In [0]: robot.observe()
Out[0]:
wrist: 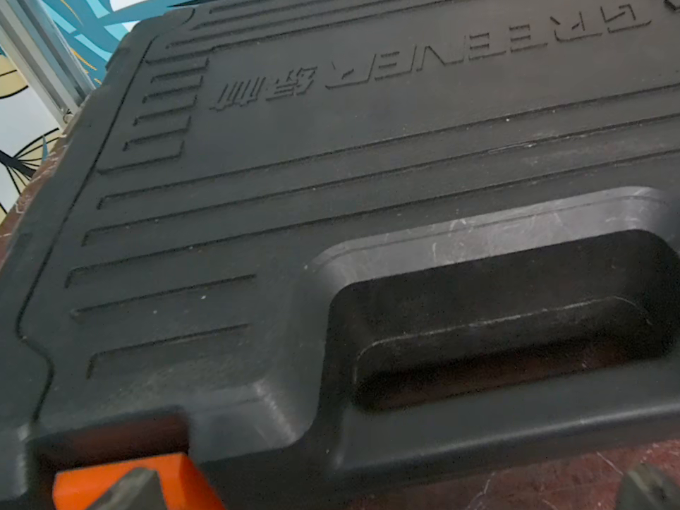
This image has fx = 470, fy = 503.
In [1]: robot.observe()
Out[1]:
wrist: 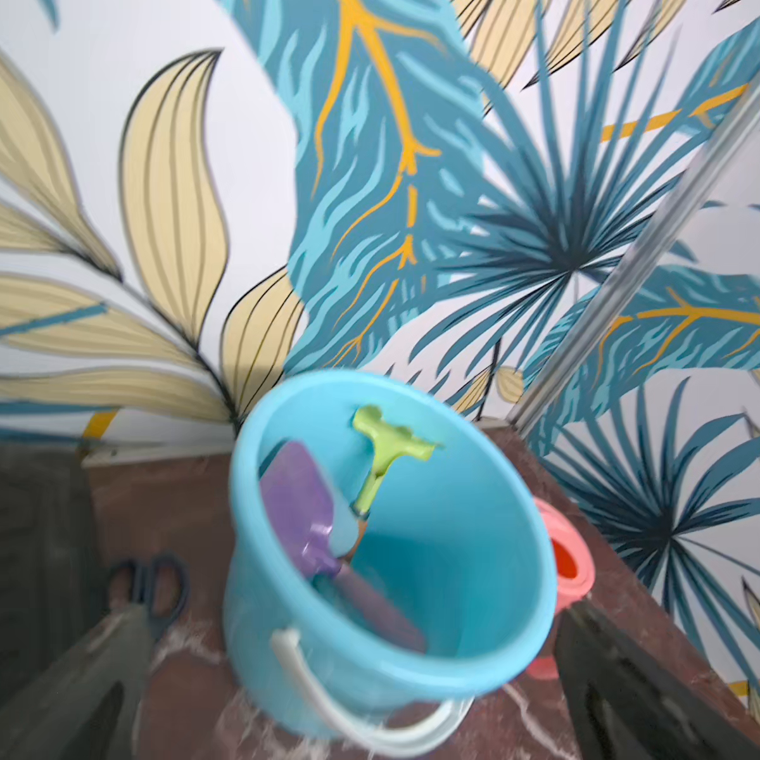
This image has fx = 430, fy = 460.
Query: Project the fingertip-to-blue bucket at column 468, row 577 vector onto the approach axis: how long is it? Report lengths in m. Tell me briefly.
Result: Looks like 0.166 m.
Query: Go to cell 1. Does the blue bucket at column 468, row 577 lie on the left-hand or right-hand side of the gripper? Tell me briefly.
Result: Right, judging by the image.
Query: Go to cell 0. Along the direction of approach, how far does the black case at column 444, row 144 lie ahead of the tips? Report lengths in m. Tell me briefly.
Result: 0.110 m more.
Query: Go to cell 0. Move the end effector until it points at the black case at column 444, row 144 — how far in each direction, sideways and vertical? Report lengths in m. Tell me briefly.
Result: 0.021 m right and 0.029 m up in the gripper frame.
